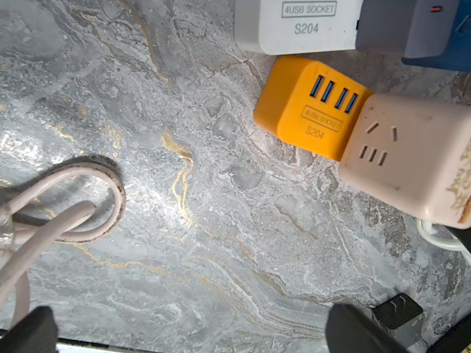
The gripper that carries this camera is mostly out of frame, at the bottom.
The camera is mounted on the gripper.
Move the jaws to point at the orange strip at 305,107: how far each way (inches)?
right by 2.6 in, up by 1.4 in

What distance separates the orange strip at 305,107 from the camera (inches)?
7.0 in

